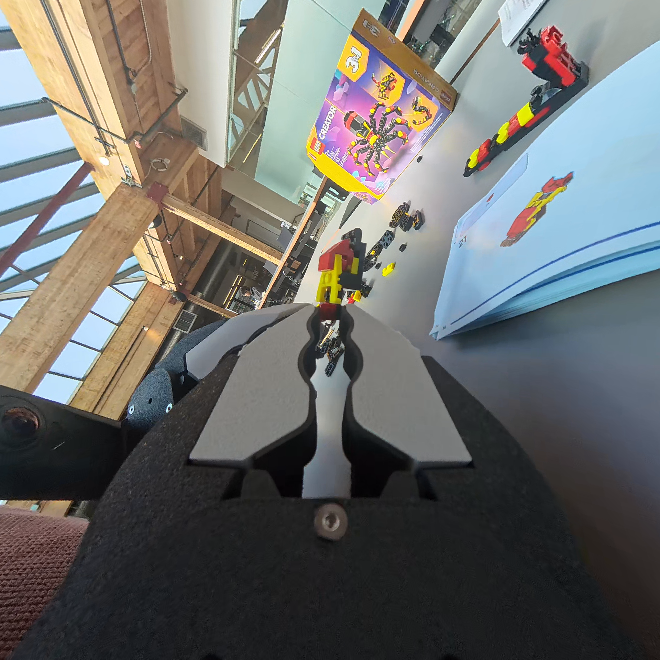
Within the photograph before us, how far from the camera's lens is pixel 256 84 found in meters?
3.86

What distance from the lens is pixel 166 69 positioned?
388.8 centimetres

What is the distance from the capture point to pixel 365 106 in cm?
34.5

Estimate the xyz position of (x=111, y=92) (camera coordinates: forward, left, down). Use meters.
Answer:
(3.057, 2.416, -2.621)

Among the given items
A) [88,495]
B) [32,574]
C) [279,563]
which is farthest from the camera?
[32,574]

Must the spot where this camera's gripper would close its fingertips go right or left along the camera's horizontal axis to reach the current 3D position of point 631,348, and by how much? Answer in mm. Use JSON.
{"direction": "right", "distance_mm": 98}

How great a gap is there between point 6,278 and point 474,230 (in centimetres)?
697.9

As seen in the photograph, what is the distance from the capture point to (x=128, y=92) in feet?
11.79

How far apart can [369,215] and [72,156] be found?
6.10m

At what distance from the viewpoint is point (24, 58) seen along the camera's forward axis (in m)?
3.15

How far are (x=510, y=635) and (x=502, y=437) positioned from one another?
39 millimetres

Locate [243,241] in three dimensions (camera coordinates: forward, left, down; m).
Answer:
(4.909, 1.533, -1.569)

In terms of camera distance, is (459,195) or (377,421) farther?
(459,195)

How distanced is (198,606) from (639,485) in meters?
0.11

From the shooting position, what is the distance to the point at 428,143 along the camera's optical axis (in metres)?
0.36

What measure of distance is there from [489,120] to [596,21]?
74mm

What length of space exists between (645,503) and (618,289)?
0.07 metres

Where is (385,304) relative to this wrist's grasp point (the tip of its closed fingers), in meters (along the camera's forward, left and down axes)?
(0.129, -0.055, -0.015)

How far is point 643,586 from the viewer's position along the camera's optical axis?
6.8cm

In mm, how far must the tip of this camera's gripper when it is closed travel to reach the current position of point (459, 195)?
170

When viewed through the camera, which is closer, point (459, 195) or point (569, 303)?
point (569, 303)

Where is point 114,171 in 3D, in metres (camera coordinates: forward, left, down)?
(4.192, 3.255, -2.407)

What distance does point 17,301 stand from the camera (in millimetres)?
4749

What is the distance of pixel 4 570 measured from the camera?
17.5cm

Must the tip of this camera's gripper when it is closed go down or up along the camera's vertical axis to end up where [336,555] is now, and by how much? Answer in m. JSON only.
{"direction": "down", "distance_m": 0.047}

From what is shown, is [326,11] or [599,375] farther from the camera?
[326,11]

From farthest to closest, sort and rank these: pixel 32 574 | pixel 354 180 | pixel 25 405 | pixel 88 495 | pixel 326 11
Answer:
pixel 326 11
pixel 354 180
pixel 32 574
pixel 88 495
pixel 25 405
